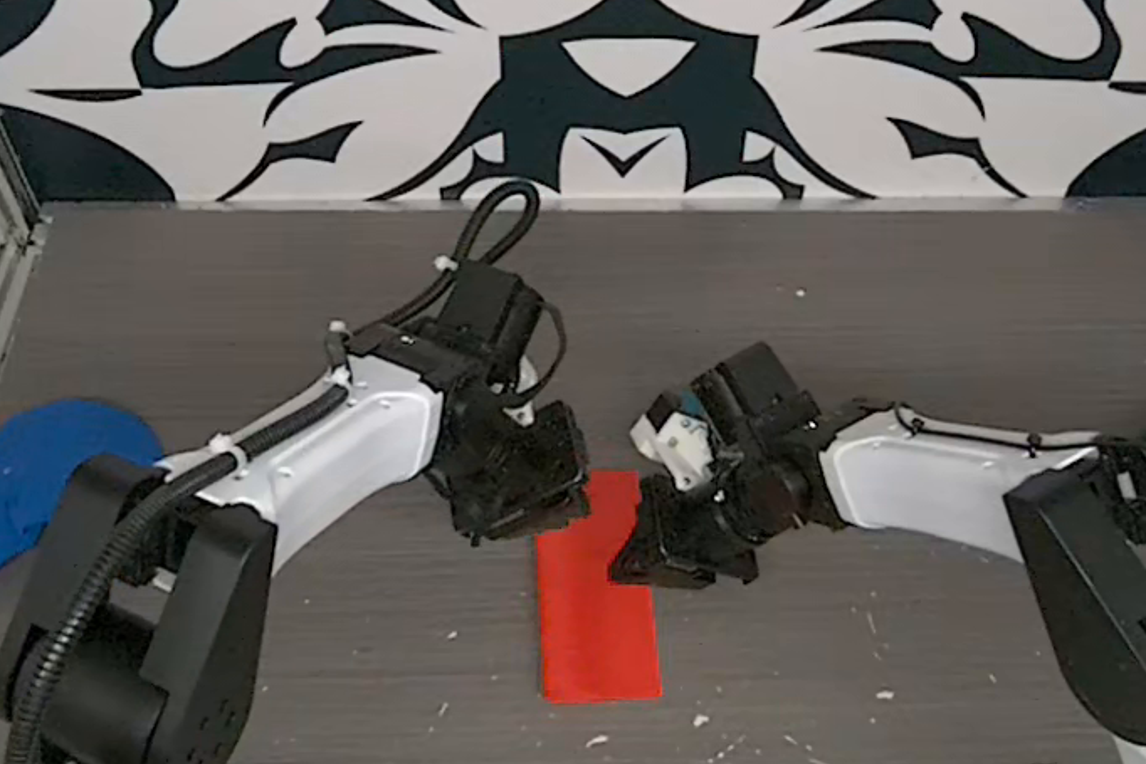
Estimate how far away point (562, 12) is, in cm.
112.2
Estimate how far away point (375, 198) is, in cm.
128.9
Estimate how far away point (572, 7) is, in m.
1.117
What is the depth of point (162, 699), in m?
0.513
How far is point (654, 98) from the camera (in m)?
1.187
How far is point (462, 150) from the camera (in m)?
1.240
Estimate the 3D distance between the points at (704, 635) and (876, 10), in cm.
56.4
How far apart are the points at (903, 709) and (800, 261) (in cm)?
49.1
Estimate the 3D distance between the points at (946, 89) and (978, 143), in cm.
8.4
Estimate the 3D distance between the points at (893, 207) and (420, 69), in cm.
48.6
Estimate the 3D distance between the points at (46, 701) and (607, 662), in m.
0.497
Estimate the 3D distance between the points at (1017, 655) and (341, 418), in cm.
34.5
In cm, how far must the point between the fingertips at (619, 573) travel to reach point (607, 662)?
7.3
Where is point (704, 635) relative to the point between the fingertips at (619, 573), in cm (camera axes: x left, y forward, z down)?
-6.4, -2.8, 4.2
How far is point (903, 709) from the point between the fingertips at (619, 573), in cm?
23.0
